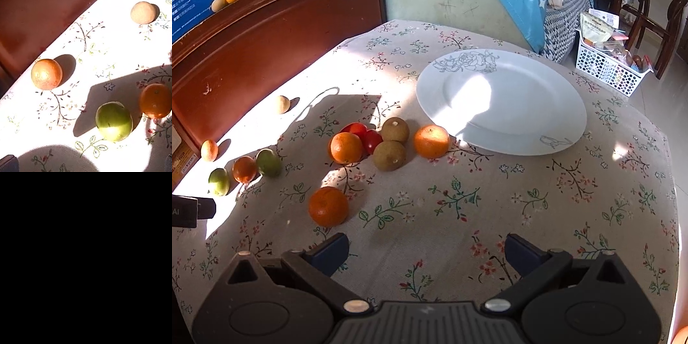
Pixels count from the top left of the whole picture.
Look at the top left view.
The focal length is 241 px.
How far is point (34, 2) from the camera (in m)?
0.23
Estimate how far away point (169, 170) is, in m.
0.13
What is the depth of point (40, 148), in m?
0.21
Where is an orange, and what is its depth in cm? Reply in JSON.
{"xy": [156, 100], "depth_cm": 19.3}
